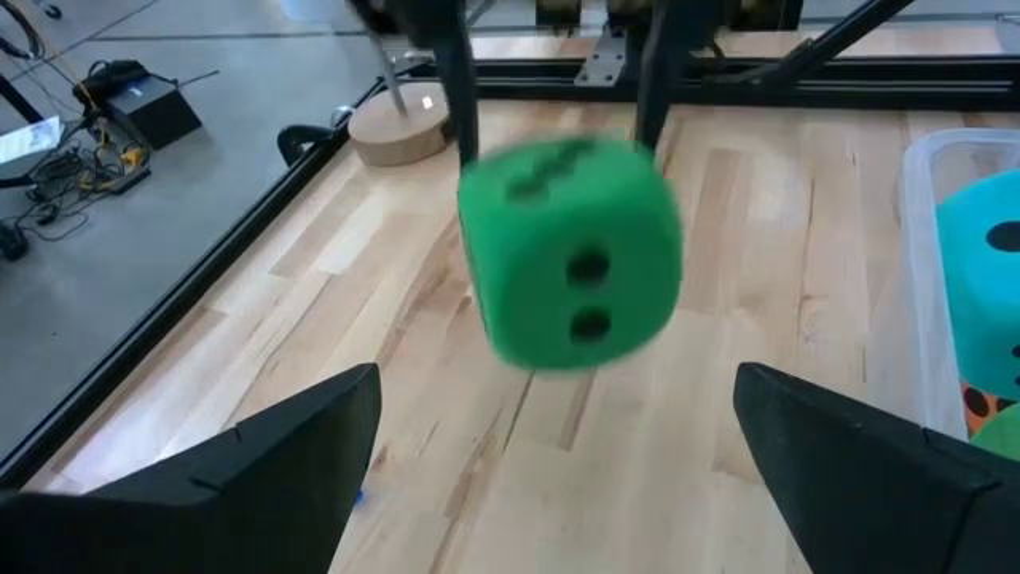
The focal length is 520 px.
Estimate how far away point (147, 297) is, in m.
2.033
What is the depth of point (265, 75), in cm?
327.9
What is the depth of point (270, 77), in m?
3.249
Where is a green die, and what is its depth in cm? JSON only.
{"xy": [568, 206], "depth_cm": 17.4}
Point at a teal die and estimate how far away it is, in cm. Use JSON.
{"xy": [979, 214], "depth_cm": 22.2}
